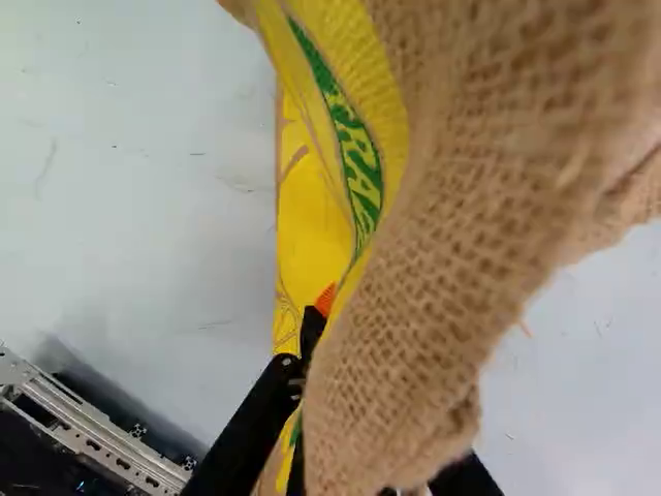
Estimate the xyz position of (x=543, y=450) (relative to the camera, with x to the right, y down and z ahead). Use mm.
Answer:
(376, 353, 439)

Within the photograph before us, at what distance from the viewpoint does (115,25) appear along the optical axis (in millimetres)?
262

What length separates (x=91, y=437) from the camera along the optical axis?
1.112 feet

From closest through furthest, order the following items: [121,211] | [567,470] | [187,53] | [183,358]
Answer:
1. [187,53]
2. [121,211]
3. [183,358]
4. [567,470]

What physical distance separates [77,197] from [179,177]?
143mm

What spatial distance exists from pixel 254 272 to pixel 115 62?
29.2 centimetres

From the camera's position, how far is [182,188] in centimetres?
31.2

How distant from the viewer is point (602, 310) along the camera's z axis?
35.8cm

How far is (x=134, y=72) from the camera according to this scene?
276 millimetres

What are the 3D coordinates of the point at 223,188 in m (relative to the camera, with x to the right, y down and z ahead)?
(-0.147, -0.088, 0.312)

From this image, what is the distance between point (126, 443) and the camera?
0.359 metres

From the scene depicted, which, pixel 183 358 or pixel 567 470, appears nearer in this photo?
pixel 183 358

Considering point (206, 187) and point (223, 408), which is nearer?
point (206, 187)

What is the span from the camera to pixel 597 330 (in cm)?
36.8

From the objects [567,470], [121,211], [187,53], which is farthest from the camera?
[567,470]

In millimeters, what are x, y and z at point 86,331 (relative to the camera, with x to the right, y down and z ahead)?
(-388, 111, 368)

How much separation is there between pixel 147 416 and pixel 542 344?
0.656 metres

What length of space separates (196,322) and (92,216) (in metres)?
0.196

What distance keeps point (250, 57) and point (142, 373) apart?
1.565 ft

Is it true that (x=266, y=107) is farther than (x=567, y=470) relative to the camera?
No

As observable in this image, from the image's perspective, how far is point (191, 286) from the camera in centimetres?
34.8

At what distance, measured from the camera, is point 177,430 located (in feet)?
1.377

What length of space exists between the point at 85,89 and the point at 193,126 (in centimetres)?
13.6
